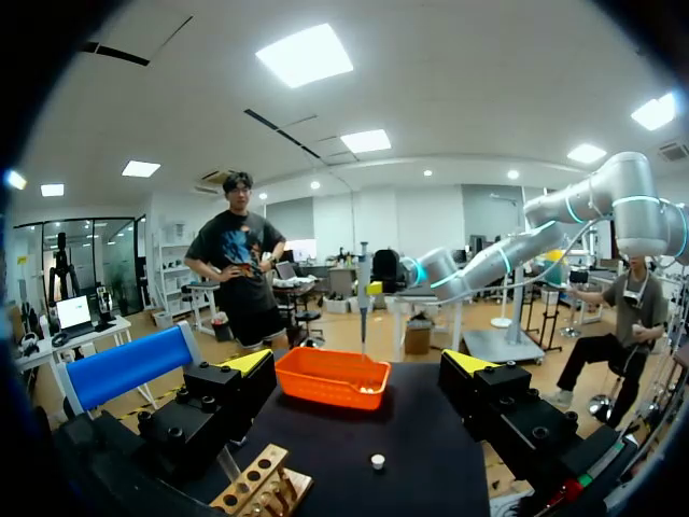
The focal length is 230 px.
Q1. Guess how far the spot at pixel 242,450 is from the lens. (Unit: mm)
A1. It's 314 millimetres away.

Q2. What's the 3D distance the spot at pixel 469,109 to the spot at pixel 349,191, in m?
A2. The distance is about 3.865 metres.

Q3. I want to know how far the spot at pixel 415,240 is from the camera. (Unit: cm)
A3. 513.0 centimetres or so.

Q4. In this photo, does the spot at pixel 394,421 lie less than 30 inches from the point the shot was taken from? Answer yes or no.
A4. yes

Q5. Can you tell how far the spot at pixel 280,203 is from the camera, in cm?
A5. Depth: 601.0 centimetres.

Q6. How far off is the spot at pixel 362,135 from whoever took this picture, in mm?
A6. The camera is 2607 millimetres from the spot at pixel 362,135.

